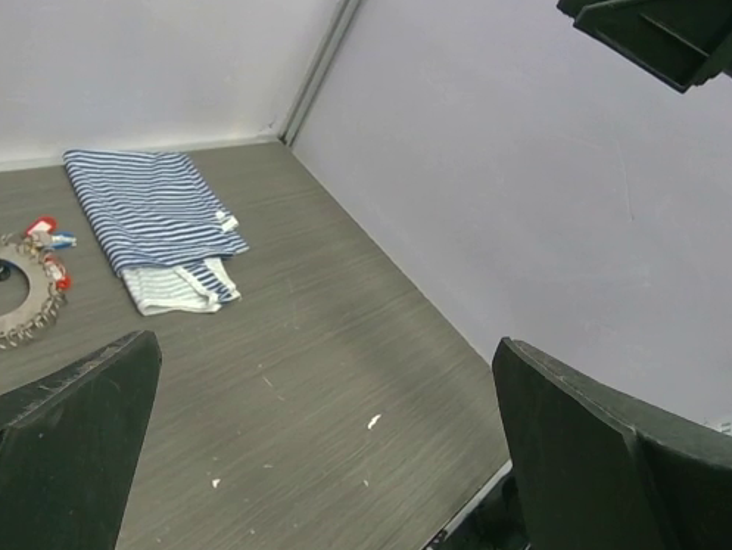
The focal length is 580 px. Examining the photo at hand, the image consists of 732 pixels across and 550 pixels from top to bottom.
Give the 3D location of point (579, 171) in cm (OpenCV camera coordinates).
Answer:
(30.9, -15.0, 85.5)

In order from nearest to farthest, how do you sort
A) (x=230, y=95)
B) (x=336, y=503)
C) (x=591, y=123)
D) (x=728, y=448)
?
1. (x=728, y=448)
2. (x=336, y=503)
3. (x=591, y=123)
4. (x=230, y=95)

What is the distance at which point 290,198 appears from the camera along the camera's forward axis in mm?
1019

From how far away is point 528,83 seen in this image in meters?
0.869

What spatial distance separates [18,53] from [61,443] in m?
0.759

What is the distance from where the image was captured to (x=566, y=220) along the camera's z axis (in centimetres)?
88.4

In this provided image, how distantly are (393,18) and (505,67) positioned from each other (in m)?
0.223

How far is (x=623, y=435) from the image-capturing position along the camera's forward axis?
0.280 ft

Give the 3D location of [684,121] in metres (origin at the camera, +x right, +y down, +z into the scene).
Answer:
(0.408, -0.197, 0.761)

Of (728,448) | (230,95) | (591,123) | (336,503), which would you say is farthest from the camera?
(230,95)

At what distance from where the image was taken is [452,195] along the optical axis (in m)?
0.989

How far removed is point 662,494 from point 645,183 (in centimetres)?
82.1

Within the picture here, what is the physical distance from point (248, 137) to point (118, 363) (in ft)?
3.374

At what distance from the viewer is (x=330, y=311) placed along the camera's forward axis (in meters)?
0.868

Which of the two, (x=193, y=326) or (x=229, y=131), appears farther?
(x=229, y=131)

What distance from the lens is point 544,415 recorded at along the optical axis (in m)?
0.116

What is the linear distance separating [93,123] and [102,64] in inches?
3.82

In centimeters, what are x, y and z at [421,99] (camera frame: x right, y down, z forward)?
(9.3, -29.5, 98.1)

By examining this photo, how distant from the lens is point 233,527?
1.896 feet

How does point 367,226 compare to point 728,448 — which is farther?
point 367,226

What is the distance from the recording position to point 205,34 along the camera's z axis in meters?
0.858

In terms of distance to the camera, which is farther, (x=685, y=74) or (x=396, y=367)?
(x=396, y=367)

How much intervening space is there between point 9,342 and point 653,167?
0.822 m
